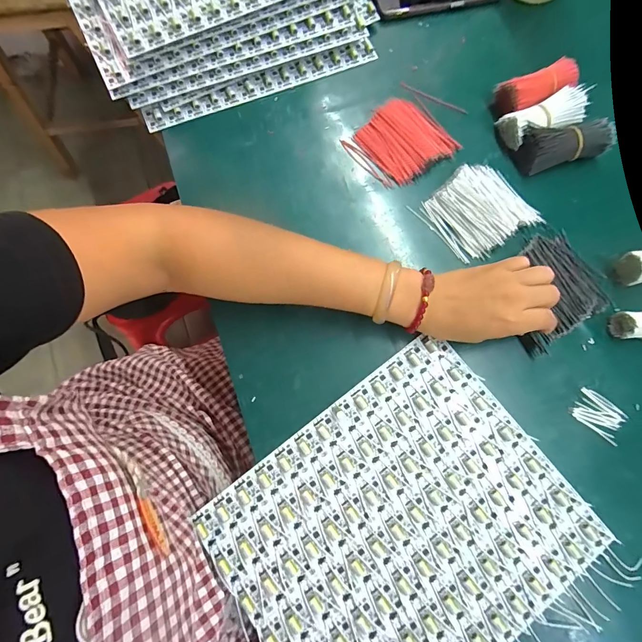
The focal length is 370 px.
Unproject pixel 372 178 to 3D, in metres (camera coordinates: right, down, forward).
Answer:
(0.058, -0.160, 0.415)

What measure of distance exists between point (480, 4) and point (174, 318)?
2.319 ft

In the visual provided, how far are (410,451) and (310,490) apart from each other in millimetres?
99

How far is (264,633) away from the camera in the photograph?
30.7 cm

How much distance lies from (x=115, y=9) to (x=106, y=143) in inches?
32.03

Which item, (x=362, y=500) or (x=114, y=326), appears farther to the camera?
(x=114, y=326)

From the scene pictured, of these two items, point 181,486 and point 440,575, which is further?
point 181,486

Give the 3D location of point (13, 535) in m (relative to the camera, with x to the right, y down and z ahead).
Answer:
(-0.139, 0.097, 0.167)

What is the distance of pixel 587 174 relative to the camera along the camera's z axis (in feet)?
1.345

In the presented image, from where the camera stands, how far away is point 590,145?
399 mm

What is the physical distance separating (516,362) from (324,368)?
191 mm

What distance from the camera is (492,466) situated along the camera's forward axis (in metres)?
0.342

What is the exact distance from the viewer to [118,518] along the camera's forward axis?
0.695 feet

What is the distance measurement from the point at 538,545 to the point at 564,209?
33.8 centimetres

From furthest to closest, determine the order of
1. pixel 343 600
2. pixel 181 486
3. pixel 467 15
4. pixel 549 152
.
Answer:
pixel 467 15 > pixel 549 152 > pixel 181 486 > pixel 343 600

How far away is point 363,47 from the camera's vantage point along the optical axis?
0.449 meters

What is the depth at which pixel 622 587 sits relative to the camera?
318mm

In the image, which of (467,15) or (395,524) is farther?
(467,15)

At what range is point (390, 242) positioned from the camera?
39.9cm

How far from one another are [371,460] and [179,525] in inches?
6.68

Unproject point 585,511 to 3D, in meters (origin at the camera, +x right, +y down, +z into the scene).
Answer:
(0.238, 0.172, 0.333)

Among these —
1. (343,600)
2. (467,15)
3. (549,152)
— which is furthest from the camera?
(467,15)

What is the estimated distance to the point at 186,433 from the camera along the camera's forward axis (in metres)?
0.410
